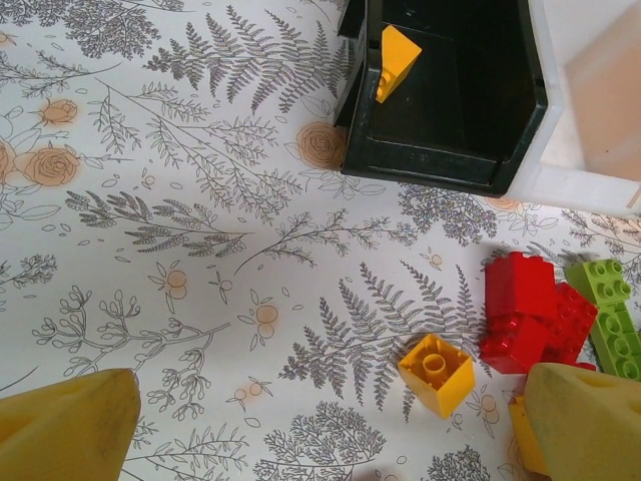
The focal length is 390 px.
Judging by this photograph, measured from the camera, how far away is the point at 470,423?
246 mm

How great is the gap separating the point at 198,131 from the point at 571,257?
0.299 metres

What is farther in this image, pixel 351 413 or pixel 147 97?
pixel 147 97

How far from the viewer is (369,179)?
0.941 ft

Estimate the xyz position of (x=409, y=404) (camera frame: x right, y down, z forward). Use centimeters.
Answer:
(5.3, 10.1, 24.1)

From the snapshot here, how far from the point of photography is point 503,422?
0.825 ft

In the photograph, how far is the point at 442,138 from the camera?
12.25 inches

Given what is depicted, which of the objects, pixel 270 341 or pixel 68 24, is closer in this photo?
pixel 270 341

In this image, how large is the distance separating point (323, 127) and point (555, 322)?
0.693 ft

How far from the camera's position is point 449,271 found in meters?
0.278

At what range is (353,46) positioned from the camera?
1.064 ft

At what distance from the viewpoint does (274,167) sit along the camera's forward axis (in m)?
0.272

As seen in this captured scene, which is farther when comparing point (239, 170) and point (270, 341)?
point (239, 170)

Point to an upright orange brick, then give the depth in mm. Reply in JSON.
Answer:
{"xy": [438, 373], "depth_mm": 228}

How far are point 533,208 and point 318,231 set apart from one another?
18.1 centimetres

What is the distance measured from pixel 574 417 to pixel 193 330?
19.6 centimetres

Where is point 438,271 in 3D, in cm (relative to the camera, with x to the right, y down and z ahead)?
(8.1, 2.1, 27.6)

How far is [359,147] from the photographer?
0.242 m
